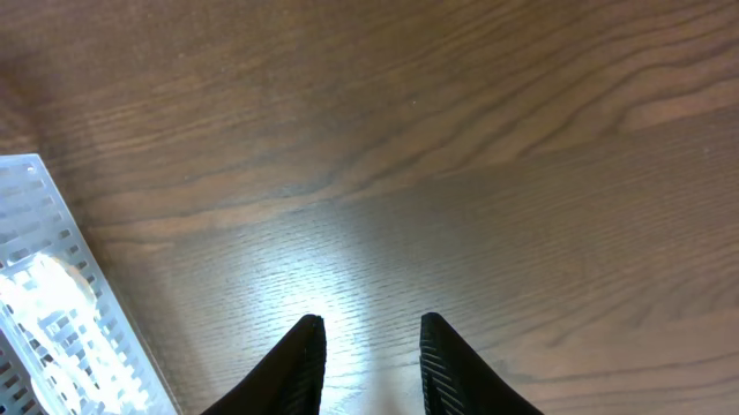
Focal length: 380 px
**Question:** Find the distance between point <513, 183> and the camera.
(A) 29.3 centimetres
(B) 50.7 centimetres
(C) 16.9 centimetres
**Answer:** A

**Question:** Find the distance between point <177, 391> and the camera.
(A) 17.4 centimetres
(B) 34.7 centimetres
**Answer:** B

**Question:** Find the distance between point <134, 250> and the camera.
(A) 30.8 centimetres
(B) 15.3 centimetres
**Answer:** A

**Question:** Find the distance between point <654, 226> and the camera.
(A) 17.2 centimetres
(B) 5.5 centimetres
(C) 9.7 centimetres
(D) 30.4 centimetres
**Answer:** D

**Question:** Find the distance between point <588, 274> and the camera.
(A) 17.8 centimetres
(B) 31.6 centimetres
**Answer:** B

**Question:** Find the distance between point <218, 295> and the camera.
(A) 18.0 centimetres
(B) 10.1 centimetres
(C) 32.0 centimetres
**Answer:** C

